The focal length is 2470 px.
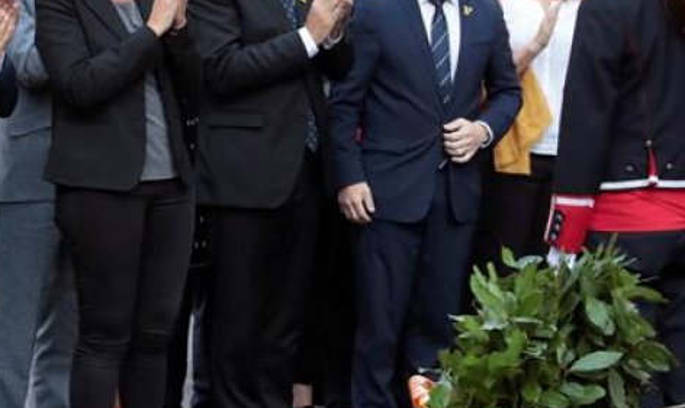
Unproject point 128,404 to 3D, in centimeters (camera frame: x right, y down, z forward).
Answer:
(-67, 63, 780)

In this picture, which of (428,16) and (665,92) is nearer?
(665,92)

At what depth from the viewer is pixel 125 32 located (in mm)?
7664

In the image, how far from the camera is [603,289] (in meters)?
5.81

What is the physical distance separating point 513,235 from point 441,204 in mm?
518

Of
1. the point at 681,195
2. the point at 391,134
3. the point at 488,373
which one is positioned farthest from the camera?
the point at 391,134

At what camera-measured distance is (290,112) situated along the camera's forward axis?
27.9ft

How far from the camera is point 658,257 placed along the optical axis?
7.06 metres

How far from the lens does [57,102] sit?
7.66m

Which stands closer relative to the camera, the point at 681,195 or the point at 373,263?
the point at 681,195

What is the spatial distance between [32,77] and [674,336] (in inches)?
89.9

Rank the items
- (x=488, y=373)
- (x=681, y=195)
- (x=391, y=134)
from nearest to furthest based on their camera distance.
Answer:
(x=488, y=373)
(x=681, y=195)
(x=391, y=134)

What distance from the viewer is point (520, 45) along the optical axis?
380 inches

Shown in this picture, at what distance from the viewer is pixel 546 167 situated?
9.52 m

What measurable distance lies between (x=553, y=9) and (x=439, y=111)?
87cm

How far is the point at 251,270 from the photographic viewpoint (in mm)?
8393

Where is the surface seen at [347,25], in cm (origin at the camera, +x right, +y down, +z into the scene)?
(2, -63, 875)

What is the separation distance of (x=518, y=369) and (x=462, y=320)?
0.20 metres

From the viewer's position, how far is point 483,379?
221 inches

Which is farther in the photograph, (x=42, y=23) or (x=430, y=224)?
(x=430, y=224)

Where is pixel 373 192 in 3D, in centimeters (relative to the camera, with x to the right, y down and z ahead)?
(11, -4, 899)

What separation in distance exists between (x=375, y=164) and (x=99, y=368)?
70.1 inches

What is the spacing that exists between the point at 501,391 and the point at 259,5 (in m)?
3.14
